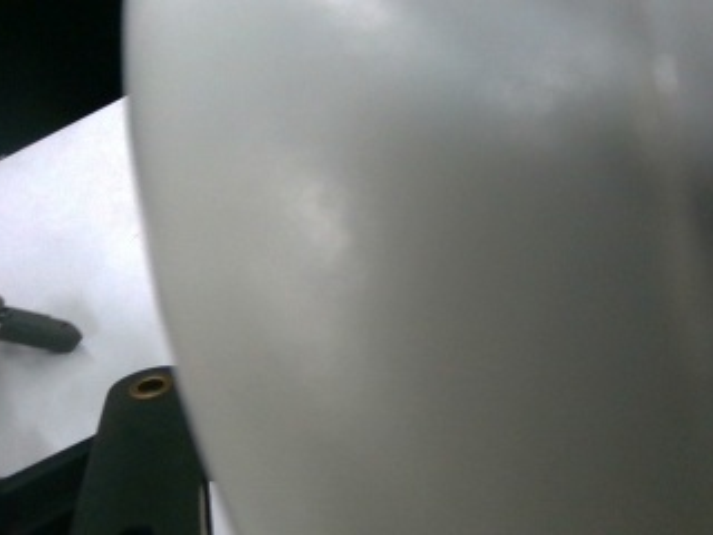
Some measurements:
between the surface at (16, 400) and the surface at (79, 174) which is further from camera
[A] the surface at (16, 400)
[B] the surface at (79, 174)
B
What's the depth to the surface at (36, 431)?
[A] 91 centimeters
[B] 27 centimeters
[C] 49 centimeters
B
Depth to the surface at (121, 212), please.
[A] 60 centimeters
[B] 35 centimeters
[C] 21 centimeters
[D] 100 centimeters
B
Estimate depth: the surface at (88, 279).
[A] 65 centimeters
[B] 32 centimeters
B
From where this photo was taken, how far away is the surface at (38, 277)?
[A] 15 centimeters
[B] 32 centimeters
B
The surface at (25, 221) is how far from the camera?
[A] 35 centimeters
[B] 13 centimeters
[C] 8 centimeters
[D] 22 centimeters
A
